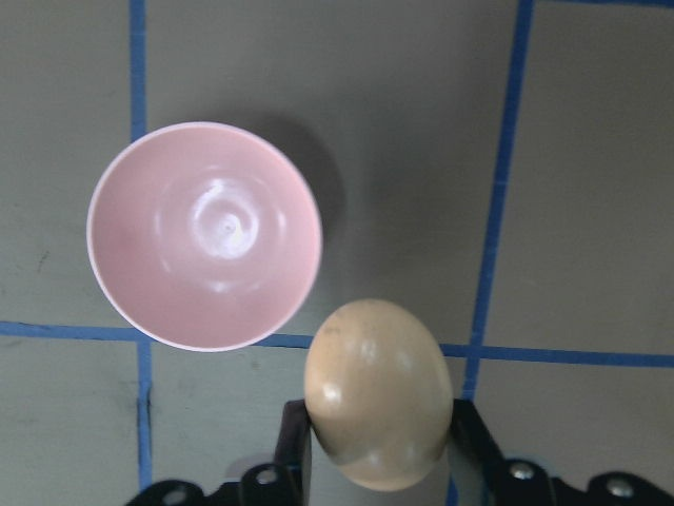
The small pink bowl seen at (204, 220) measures 13.5cm across.
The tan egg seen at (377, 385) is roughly 4.2cm across.
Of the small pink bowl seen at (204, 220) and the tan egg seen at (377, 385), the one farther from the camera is the small pink bowl.
